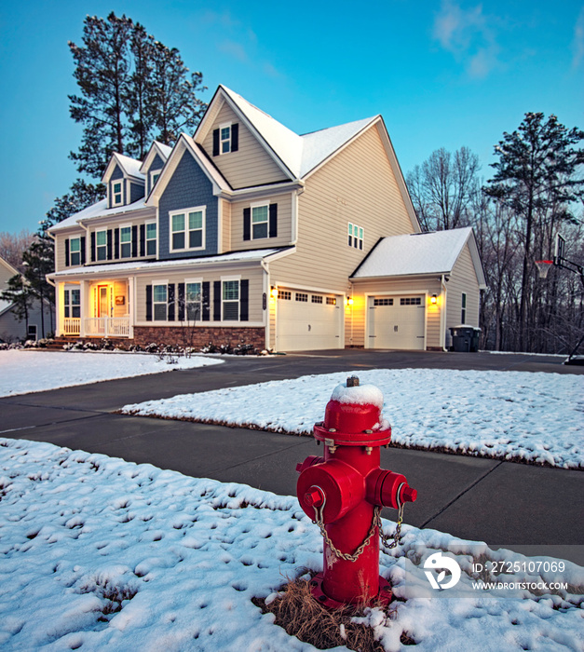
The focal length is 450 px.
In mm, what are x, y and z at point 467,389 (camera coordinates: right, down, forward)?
(2797, 1019, 7129)

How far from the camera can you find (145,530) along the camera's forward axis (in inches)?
108

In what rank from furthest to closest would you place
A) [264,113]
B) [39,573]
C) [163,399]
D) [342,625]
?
1. [264,113]
2. [163,399]
3. [39,573]
4. [342,625]

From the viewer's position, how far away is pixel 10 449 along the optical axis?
4594 mm

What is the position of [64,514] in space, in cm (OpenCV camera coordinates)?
(-154, 128, 303)

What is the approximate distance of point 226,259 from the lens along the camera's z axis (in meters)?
16.9

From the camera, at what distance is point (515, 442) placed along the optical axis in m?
4.37

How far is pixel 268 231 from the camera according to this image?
1783 cm

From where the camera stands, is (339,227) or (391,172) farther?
(391,172)

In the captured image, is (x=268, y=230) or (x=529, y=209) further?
(x=529, y=209)

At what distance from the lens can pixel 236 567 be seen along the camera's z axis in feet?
7.50

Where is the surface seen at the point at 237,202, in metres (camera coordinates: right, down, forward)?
(-2.26, -5.16, 18.66)

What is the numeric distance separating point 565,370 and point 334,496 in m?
10.3

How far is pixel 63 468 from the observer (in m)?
4.02

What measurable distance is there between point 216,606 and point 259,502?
1223 millimetres

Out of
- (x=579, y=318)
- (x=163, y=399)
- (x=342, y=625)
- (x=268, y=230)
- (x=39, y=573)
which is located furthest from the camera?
(x=579, y=318)

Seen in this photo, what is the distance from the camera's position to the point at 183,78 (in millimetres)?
34656

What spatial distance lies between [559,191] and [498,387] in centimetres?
2707

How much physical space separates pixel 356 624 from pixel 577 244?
35019mm

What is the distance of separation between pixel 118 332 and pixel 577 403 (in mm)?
18963

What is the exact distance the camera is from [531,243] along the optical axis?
1294 inches

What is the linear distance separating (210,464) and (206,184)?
16714mm

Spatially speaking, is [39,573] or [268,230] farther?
[268,230]
